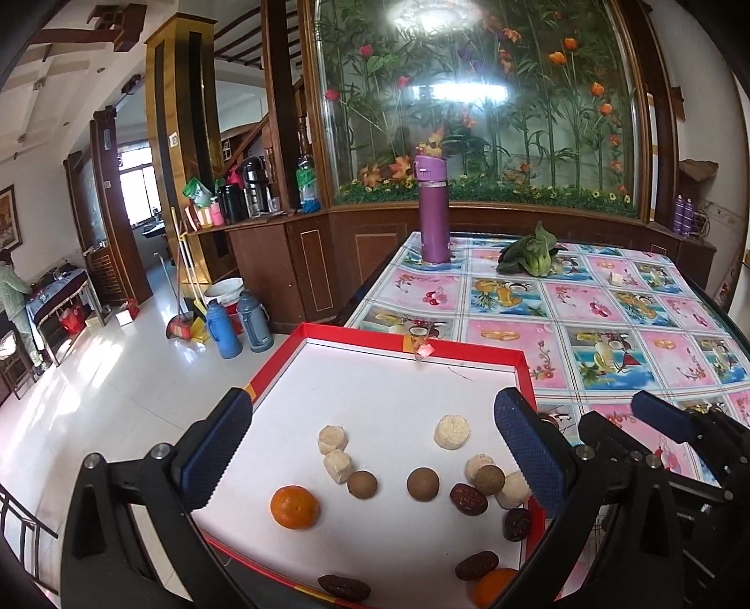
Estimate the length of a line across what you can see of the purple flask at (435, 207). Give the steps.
Real span ≈ 6.0 cm
Opposite edges: (418, 209), (448, 207)
Span in the image = √((448 − 418)² + (209 − 207)²) = 30 px
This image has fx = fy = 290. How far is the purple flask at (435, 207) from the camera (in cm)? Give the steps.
Distance = focal length × real span / span in the image = 290 × 6.0 / 30 = 58.0 cm
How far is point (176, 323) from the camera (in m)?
1.829
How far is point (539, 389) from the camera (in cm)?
26.3
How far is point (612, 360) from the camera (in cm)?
26.8
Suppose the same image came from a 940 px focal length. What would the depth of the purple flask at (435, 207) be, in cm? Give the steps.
Distance = focal length × real span / span in the image = 940 × 6.0 / 30 = 188.0 cm
